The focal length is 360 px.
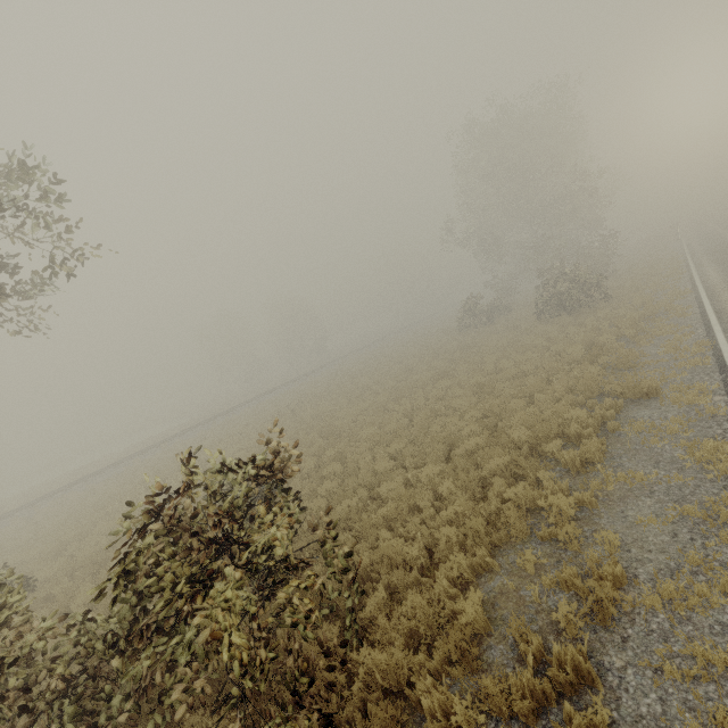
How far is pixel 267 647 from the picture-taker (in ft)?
14.3

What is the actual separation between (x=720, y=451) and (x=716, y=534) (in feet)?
7.34

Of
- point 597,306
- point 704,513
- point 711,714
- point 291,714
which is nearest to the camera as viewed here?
point 711,714

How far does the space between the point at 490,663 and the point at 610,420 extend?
22.5 feet

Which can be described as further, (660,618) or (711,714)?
(660,618)

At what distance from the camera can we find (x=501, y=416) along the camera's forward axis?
38.1 ft

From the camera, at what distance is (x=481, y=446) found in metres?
9.88

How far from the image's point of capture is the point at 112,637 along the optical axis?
495 centimetres

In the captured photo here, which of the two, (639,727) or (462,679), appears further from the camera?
(462,679)

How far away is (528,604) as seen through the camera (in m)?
5.17

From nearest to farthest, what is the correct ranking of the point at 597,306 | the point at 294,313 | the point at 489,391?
the point at 489,391 < the point at 597,306 < the point at 294,313

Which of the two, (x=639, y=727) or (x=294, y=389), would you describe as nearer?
(x=639, y=727)

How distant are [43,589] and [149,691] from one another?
9252mm

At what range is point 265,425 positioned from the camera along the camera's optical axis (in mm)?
23594

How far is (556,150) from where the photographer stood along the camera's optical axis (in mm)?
32344

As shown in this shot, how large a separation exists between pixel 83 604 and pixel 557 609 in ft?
38.5

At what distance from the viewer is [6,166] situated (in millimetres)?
7539

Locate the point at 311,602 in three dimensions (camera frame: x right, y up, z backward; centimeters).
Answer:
(-74, -332, -508)

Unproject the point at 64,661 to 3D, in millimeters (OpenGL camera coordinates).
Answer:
(-4207, -4175, -5109)

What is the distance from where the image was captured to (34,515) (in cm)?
2327

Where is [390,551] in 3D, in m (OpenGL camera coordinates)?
(0.49, -3.45, -6.71)
